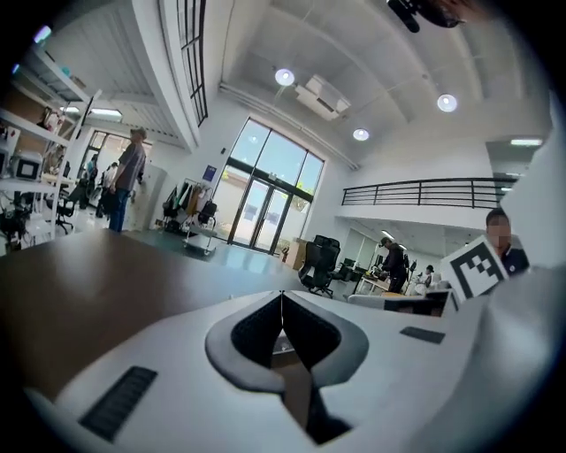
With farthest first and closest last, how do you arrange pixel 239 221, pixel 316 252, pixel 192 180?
pixel 239 221 > pixel 192 180 > pixel 316 252

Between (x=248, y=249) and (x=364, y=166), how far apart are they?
579.7 cm

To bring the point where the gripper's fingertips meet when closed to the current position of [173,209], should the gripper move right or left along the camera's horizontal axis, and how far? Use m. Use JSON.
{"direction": "left", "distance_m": 2.937}

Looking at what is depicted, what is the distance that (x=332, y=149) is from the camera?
4.858 metres

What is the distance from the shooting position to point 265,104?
140.75 inches

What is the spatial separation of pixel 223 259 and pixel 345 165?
243.87 inches

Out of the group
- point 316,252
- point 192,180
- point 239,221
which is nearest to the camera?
point 316,252

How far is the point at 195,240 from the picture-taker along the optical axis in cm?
285.1

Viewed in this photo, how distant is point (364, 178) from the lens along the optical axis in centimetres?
480.5

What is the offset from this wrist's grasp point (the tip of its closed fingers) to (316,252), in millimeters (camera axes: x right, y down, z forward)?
(547, 375, 1973)

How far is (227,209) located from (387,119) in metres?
6.715

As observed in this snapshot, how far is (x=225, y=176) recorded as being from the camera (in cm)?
409.9

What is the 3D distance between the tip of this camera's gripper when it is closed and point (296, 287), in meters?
0.726

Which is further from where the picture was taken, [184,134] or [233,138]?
[233,138]

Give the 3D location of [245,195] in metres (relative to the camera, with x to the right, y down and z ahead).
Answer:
(-1.232, -1.057, 4.412)

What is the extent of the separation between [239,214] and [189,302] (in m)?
4.276

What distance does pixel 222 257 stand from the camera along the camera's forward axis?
2976 mm

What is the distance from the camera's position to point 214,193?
3939mm

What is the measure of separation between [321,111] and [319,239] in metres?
4.417

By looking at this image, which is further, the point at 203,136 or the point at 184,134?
the point at 203,136

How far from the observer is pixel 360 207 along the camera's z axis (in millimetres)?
4577

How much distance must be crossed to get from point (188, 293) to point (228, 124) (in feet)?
16.450

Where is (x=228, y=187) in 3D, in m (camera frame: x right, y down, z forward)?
(-1.756, -1.293, 4.178)

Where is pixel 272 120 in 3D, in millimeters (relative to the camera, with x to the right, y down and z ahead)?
(-318, -3865, 4157)

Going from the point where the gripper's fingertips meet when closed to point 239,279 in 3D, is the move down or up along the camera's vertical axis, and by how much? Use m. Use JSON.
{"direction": "down", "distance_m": 0.215}

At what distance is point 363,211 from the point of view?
14.460 feet

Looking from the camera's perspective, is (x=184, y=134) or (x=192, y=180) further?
(x=192, y=180)
